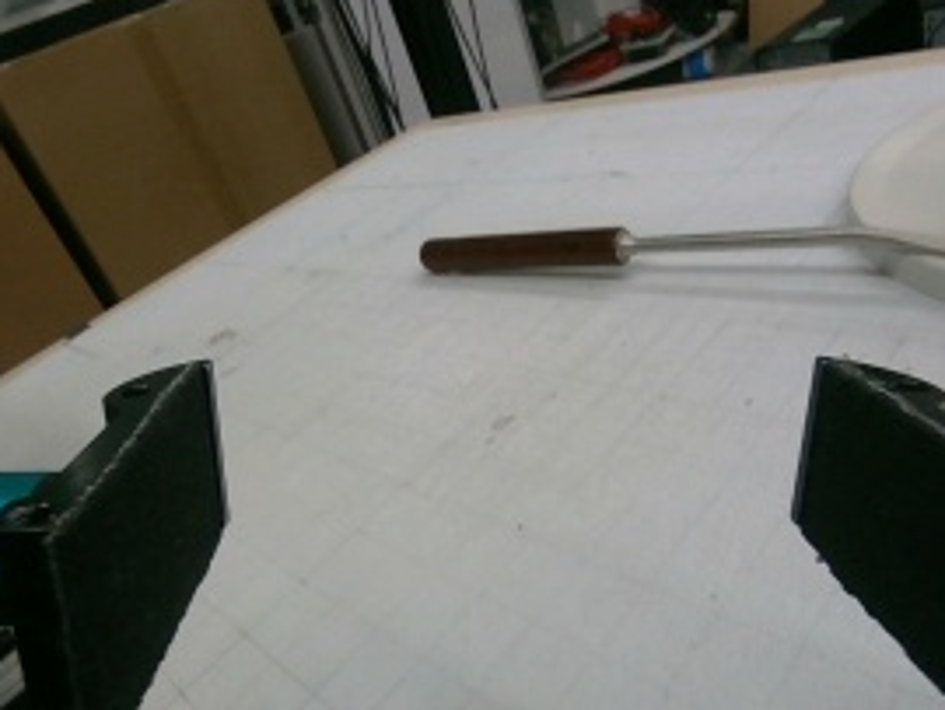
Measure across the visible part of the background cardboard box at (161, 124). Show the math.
Real size ≈ 75.1 cm
Opposite edges: (39, 194), (286, 53)
Size in pixels = √((286 - 39)² + (194 - 53)²) = 284 px
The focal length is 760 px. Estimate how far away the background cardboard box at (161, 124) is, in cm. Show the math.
Depth = focal length · real size / size in pixels = 760 · 75.1 / 284 = 201.0 cm
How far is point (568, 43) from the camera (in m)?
3.09
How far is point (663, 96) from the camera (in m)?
0.55
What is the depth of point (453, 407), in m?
0.30
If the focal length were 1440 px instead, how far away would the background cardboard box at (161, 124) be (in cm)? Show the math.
Depth = focal length · real size / size in pixels = 1440 · 75.1 / 284 = 380.8 cm
